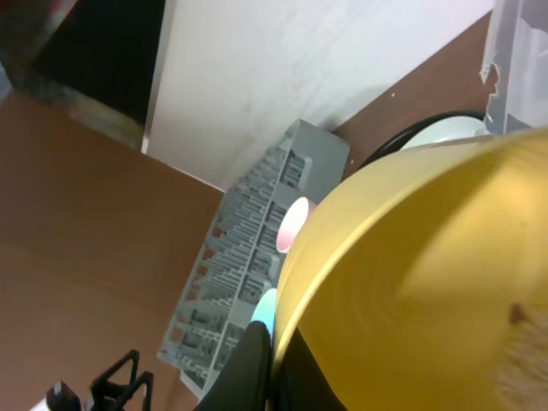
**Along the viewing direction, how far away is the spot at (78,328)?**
It's about 1035 millimetres away.

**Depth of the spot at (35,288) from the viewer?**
1031 millimetres from the camera.

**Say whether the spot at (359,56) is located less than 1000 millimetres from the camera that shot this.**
Yes.

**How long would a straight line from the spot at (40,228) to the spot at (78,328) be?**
Just about 310 millimetres.

